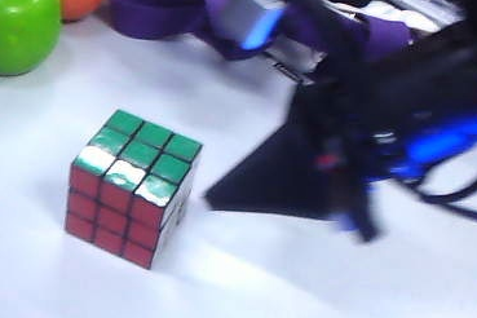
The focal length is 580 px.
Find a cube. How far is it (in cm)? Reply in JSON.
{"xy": [129, 177], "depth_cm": 30.9}
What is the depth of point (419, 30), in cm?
49.4
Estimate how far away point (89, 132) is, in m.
0.410
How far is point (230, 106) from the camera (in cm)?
46.0
